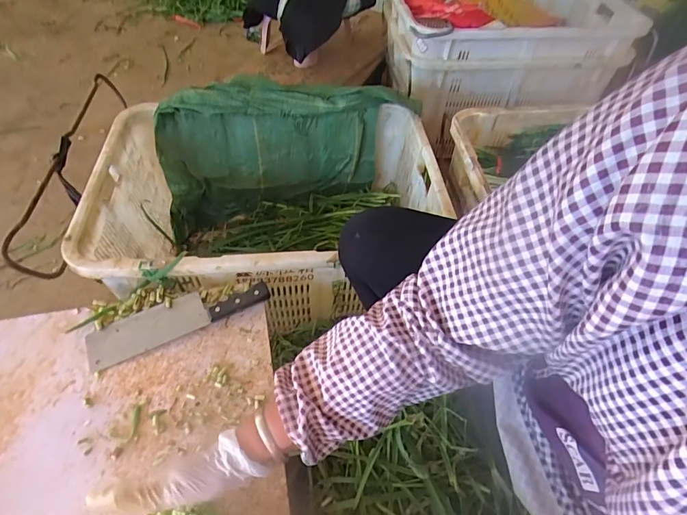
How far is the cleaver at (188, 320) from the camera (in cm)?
62.1
